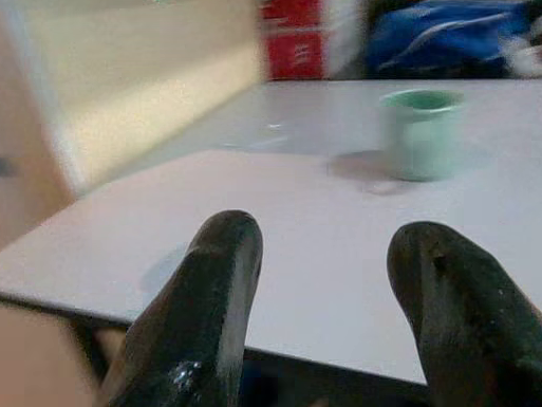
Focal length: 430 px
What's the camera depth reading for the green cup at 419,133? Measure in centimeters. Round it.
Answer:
Approximately 40 centimetres
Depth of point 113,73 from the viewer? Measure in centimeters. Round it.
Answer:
Approximately 56 centimetres
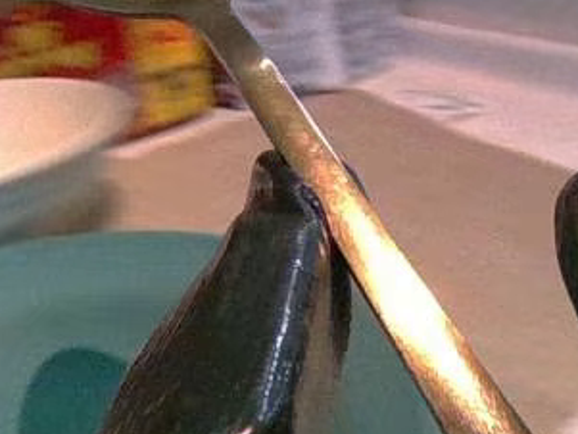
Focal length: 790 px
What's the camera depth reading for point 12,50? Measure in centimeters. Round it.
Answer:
Approximately 43 centimetres
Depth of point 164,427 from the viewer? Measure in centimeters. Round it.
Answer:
Approximately 6 centimetres
